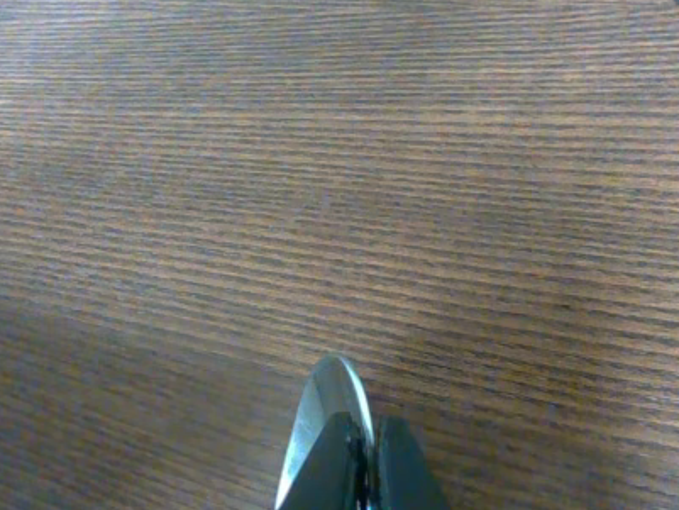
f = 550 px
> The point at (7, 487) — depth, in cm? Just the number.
14.7
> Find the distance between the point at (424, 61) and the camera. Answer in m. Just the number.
0.126
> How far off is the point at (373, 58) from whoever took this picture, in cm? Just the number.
13.1
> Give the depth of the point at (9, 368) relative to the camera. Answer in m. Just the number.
0.154
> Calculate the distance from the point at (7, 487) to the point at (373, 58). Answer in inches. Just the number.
5.7
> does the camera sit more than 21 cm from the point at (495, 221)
No
